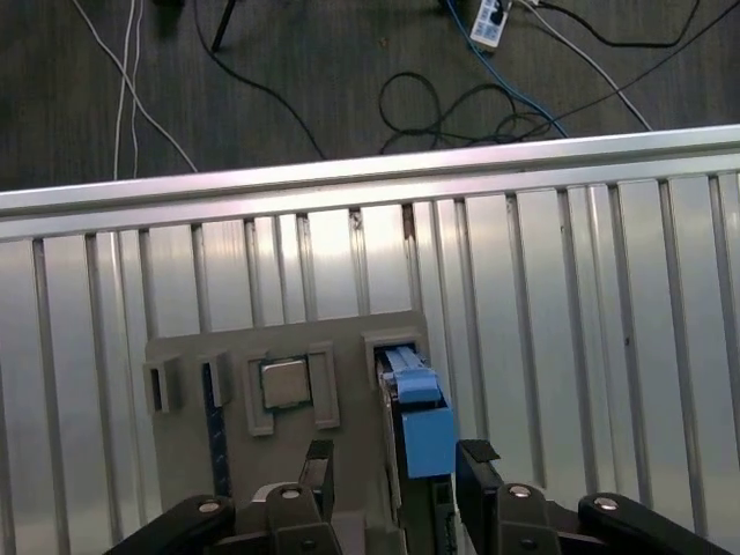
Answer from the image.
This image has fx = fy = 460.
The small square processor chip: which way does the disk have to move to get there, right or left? left
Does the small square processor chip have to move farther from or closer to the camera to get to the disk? closer
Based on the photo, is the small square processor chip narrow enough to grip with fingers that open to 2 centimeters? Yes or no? no
